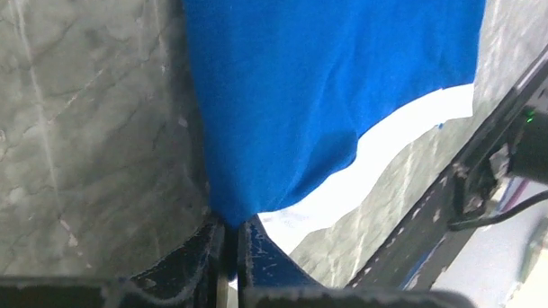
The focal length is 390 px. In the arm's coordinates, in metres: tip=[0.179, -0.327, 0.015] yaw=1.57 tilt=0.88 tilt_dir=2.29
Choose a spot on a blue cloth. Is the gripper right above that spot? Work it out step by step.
Blue cloth: pixel (335, 30)
Spot straight below the gripper: (226, 205)
Offset right in the image ≈ 0.043 m
Offset up in the image ≈ 0.065 m
Image right, in the arm's axes = (cos(yaw), sin(yaw)) = (cos(1.57), sin(1.57)) = (0.001, 1.000)
Image up, in the arm's axes = (-sin(yaw), cos(yaw)) = (-1.000, 0.001)
Move = offset right × image right + offset up × image up = 0.043 × (0.001, 1.000) + 0.065 × (-1.000, 0.001) = (-0.065, 0.043) m
Target = tip + move = (0.179, -0.327) + (-0.065, 0.043) = (0.114, -0.284) m
Distance to move = √((-0.065)² + 0.043²) = 0.078 m
Lined up (within 0.02 m)? 0.078 ≥ 0.02, so no
